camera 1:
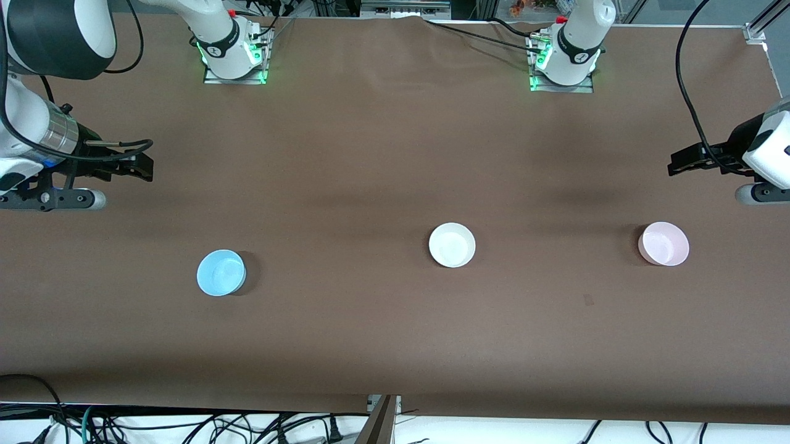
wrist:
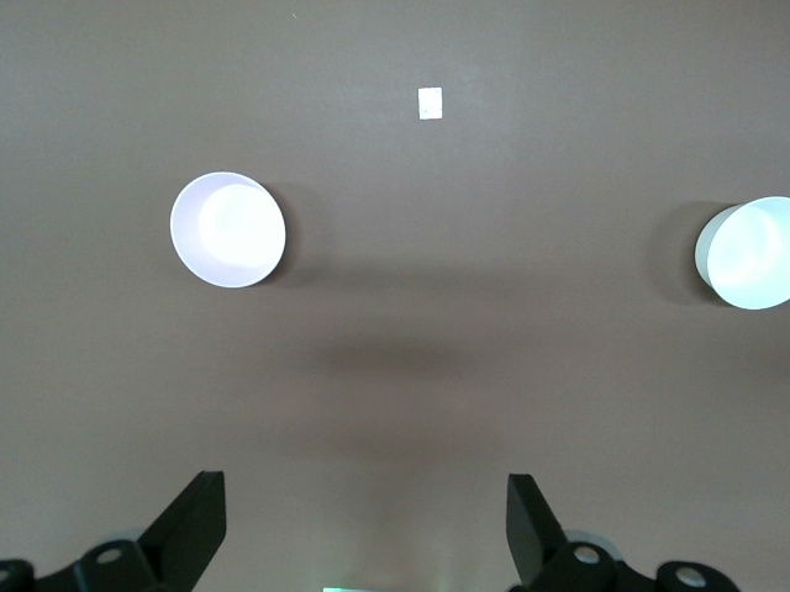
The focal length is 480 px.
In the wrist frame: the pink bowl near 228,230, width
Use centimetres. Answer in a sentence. I'd put it at 11.8 cm.
